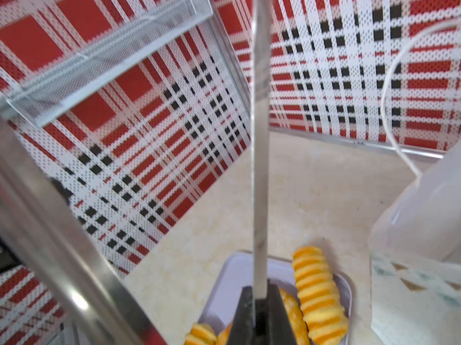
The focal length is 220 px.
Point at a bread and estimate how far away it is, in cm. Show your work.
Location: (325, 319)
Edges: (300, 302), (337, 290)
Size in the image = sqrt((337 - 300)^2 + (302 - 290)^2) = 39 px
Actual size: about 6.1 cm
Depth = focal length * actual size / size in the image = 220 * 6.1 / 39 = 34.4 cm
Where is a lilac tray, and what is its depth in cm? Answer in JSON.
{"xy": [237, 272], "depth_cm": 48.2}
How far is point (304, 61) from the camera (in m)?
0.58
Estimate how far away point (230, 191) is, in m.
0.67
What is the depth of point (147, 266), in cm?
59.9
